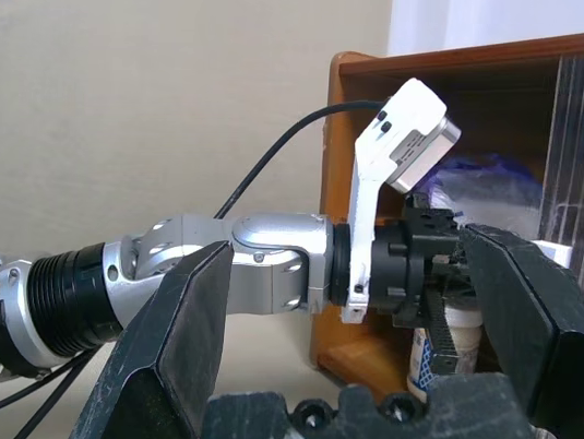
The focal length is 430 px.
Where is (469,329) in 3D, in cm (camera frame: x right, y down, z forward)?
(12.7, 7.8, 30.1)

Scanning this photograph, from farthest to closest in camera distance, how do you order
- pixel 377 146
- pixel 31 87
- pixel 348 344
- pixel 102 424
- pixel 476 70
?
pixel 31 87, pixel 348 344, pixel 476 70, pixel 377 146, pixel 102 424

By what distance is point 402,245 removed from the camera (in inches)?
8.86

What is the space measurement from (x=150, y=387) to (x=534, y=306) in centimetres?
6.5

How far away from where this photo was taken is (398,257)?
0.735 ft

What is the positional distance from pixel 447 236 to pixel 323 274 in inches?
2.64

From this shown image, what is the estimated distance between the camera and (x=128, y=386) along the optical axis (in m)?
0.064

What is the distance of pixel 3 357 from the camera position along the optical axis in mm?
220

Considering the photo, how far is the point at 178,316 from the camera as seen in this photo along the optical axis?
7.6 cm

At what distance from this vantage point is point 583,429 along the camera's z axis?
6.5 centimetres

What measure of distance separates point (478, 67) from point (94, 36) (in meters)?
0.631

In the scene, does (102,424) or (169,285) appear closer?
(102,424)

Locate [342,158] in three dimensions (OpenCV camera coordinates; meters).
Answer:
(0.048, -0.057, 0.397)

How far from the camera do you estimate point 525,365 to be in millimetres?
73

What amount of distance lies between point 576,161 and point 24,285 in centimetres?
31.5

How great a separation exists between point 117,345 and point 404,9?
94.7 cm

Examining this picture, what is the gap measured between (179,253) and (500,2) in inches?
29.94

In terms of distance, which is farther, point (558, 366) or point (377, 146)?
point (377, 146)

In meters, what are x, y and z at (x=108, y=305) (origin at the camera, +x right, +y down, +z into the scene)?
(-0.094, 0.044, 0.219)

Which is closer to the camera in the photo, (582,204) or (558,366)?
(558,366)

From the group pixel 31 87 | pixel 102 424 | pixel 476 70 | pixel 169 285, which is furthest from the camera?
pixel 31 87

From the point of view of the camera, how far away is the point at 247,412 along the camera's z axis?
61mm

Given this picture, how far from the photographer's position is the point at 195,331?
3.19 inches
